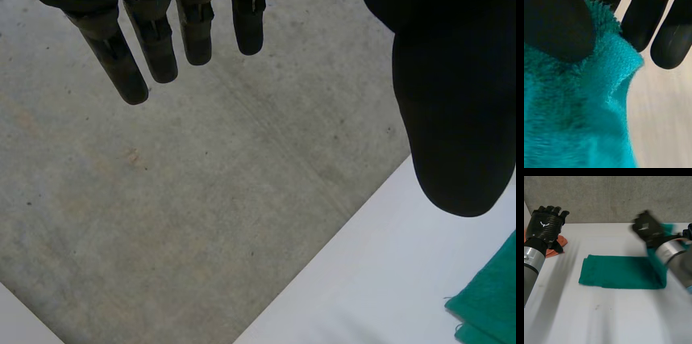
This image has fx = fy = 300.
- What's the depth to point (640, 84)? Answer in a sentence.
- That's 0.631 m.
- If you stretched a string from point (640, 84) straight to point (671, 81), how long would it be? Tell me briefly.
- approx 0.067 m
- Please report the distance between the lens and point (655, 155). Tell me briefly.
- Close to 0.568 m.
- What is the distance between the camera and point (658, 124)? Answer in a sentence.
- I'd say 0.588 m.
